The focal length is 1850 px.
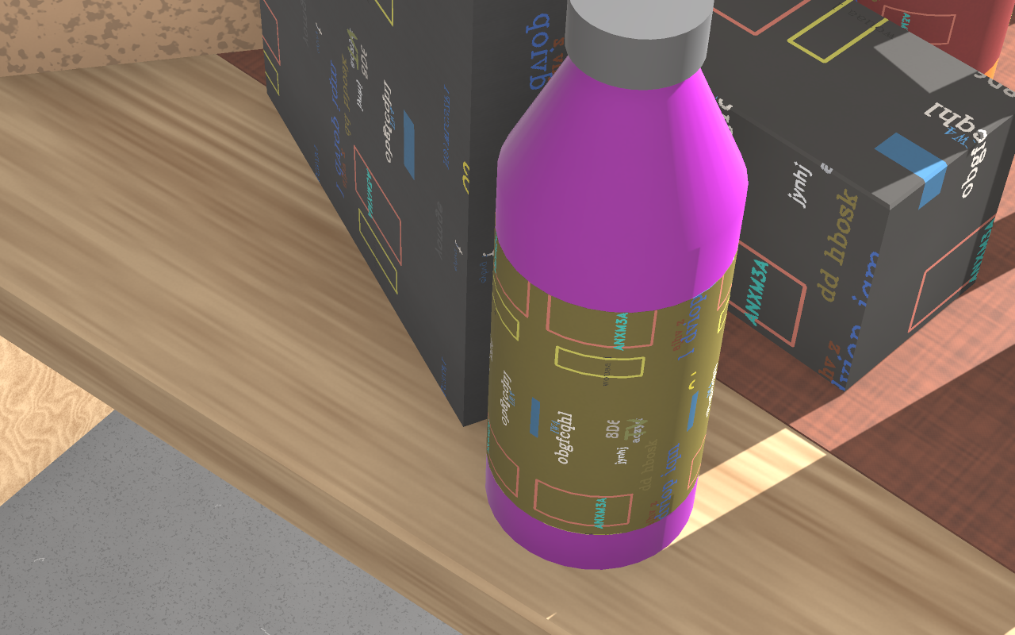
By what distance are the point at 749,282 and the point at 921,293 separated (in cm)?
4.8

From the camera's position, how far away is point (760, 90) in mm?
499

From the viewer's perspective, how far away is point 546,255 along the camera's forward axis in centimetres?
40.3

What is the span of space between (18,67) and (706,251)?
292 millimetres

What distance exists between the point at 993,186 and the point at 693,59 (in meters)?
0.170

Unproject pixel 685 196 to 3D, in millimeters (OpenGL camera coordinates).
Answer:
(38, 26, -394)

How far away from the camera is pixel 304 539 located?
4.641ft

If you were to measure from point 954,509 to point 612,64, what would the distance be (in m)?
0.185

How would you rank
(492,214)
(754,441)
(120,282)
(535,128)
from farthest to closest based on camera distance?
(120,282) → (754,441) → (492,214) → (535,128)

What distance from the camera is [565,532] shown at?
46.8cm

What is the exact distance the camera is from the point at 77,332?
531mm

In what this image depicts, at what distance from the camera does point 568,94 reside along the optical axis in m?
0.391

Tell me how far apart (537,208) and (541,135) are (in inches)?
0.62

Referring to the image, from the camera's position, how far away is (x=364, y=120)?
0.507 m

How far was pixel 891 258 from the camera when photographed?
490 millimetres

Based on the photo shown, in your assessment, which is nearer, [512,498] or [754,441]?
[512,498]

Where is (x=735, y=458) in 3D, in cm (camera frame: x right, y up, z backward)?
(6.2, -3.8, -50.5)

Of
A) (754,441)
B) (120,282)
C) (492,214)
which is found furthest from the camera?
(120,282)

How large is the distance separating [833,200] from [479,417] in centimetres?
11.2

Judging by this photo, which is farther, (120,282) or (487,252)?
(120,282)

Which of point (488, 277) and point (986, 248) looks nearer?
point (488, 277)

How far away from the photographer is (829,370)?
52.1cm

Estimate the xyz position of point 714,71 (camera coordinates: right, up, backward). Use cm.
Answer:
(5.6, 6.7, -50.4)
